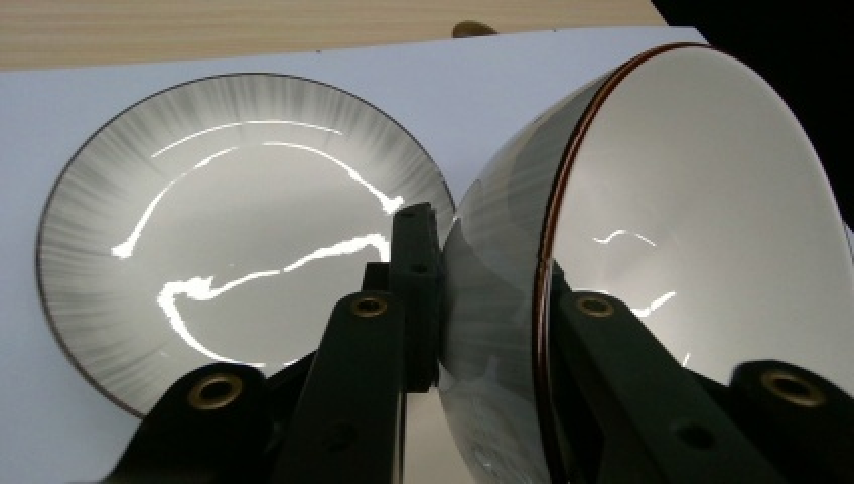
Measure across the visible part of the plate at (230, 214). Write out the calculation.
Physical size ≈ 17.6 cm
Edge pixels: (72, 360), (358, 99)
Size in the image = sqrt((358 - 72)^2 + (360 - 99)^2) = 387 px
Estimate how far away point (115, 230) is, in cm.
20.0
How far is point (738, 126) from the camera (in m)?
0.139
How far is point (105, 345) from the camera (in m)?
0.173
